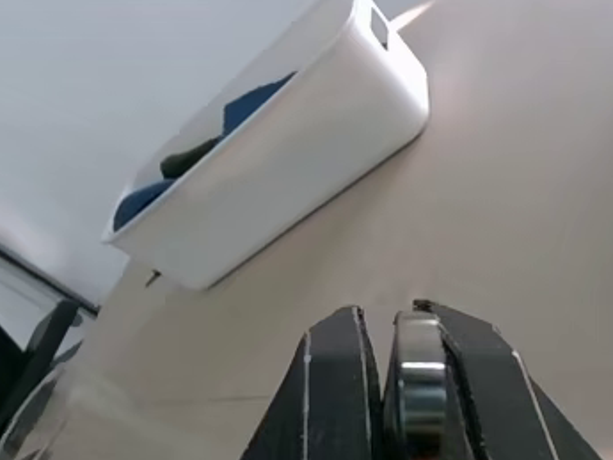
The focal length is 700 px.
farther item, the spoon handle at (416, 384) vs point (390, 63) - Point (390, 63)
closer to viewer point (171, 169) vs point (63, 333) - Point (171, 169)
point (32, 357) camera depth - 106 centimeters
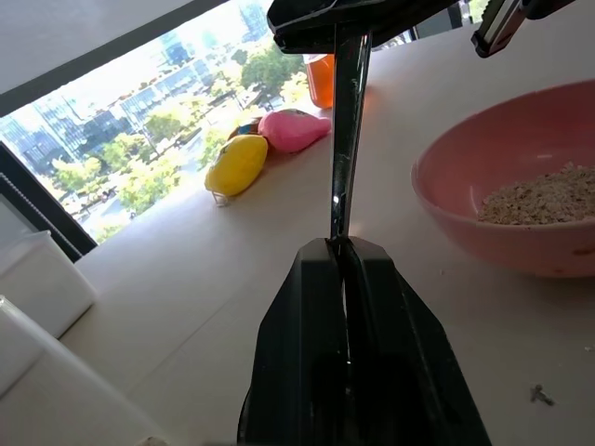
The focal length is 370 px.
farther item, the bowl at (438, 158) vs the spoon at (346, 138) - The bowl
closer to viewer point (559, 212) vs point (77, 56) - Point (559, 212)
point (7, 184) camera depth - 64 centimeters
